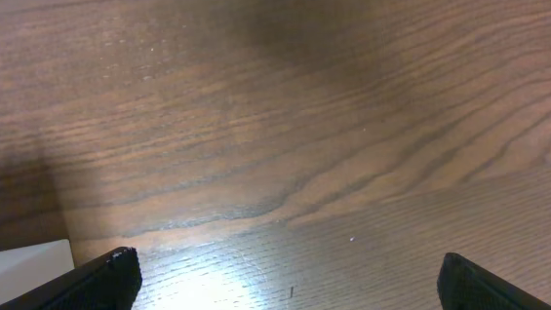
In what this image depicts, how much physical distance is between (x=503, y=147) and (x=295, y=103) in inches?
6.95

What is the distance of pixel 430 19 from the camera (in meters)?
0.248

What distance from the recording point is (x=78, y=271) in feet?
0.262

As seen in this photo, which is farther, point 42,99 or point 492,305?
point 42,99

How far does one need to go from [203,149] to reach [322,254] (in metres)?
0.124

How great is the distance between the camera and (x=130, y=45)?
0.236 metres

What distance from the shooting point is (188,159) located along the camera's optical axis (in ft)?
0.788

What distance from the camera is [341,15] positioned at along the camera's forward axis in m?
0.244

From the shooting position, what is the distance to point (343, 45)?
0.245 metres

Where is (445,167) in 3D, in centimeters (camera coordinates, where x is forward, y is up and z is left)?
(25.2, -1.0, -13.8)

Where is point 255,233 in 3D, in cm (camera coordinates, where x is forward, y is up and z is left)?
(24.4, -6.1, 1.5)

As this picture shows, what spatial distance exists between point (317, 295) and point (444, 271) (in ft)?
0.581

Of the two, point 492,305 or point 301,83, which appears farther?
point 301,83

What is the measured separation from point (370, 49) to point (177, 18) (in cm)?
14.8

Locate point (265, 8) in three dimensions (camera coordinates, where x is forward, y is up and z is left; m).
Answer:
(0.241, 0.111, 0.007)

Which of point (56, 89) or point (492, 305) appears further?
point (56, 89)

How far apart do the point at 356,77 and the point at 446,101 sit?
0.077 meters

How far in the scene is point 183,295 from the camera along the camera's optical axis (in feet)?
0.796

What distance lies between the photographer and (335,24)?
0.244 meters

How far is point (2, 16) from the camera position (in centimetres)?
23.0

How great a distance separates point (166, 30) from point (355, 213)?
0.200m
